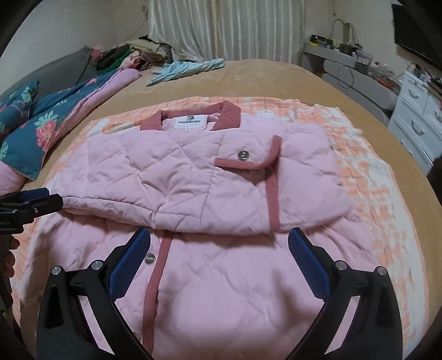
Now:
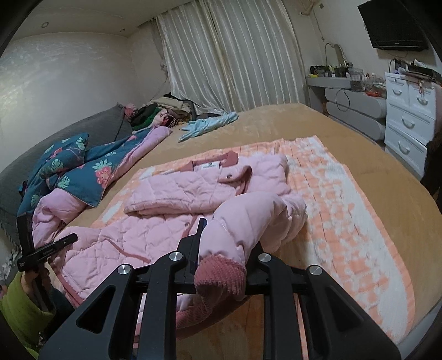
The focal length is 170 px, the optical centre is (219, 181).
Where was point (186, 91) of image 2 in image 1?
[166, 34]
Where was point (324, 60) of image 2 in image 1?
[329, 33]
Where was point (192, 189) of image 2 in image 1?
[159, 177]
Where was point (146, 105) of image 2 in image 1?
[117, 47]
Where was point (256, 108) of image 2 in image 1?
[248, 60]
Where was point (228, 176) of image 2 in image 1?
[242, 154]
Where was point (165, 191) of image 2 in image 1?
[104, 176]
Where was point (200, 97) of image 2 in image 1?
[180, 42]
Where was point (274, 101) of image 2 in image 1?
[263, 59]
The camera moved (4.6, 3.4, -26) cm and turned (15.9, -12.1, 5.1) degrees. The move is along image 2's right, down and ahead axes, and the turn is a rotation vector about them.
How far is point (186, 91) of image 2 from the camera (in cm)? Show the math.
In image 1: (166, 34)
Lens distortion: too large to triangulate
Depth by eye ≈ 255.4 cm
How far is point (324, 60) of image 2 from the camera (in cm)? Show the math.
In image 1: (329, 33)
Lens distortion: too large to triangulate
Depth by eye ≈ 188.7 cm
